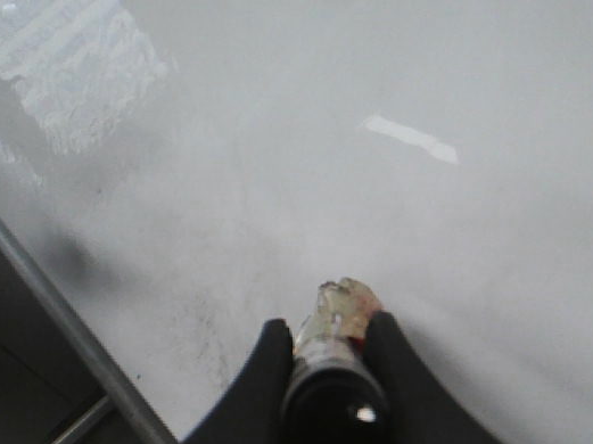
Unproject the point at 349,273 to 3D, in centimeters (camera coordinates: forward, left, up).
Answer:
(23.4, -2.3, -2.2)

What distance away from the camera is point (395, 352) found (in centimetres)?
9.3

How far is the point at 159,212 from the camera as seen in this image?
1.078 feet

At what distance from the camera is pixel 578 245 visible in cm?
17.1

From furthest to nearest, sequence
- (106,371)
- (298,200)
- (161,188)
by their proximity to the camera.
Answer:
1. (106,371)
2. (161,188)
3. (298,200)

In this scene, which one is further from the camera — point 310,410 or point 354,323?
point 354,323

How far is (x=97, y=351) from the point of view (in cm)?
38.8

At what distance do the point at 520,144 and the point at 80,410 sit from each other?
4.571 feet

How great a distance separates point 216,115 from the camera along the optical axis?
287 mm

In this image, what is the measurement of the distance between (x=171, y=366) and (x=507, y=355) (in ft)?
0.665

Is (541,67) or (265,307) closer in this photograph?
(541,67)

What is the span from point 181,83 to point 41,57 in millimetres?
183

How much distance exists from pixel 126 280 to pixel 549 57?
0.277 m

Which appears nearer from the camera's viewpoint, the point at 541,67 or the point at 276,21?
the point at 541,67

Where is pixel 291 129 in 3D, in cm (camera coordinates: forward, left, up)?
(25.1, 0.2, 4.2)

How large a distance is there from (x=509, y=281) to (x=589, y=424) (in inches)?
1.92

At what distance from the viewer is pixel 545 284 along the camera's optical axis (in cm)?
17.9

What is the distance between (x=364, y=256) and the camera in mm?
228

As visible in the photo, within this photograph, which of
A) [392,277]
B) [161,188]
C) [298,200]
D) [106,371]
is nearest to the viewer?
[392,277]

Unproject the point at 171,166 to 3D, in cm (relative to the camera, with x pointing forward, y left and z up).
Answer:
(31.8, 7.1, 3.1)

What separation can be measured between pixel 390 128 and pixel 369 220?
0.125 feet

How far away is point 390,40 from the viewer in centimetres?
21.3

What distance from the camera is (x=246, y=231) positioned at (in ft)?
0.908
